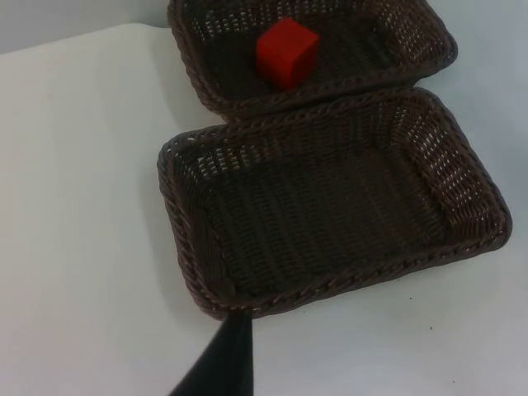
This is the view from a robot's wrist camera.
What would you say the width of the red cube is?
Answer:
The red cube has a width of 7.0 cm.
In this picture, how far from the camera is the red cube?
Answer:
The camera is separated from the red cube by 54.2 cm.
